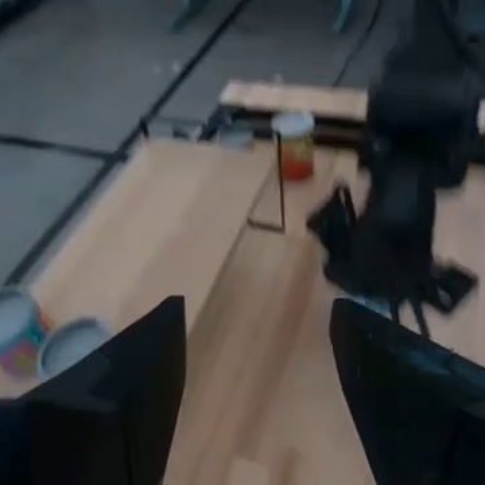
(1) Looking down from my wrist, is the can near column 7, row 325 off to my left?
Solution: Yes
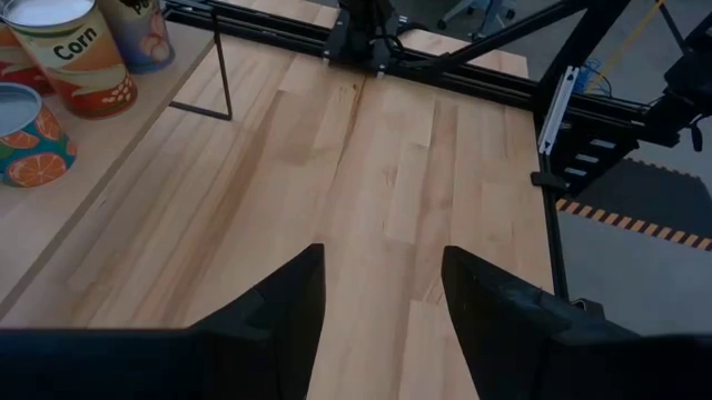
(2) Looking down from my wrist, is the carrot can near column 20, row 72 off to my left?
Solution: Yes
